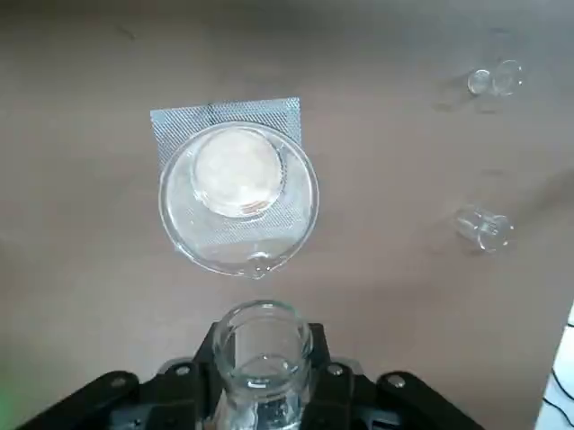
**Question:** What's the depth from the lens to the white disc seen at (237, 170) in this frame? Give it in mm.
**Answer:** 306

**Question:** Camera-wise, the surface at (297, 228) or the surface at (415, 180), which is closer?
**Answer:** surface at (297, 228)

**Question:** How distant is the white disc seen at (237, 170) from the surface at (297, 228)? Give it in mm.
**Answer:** 80

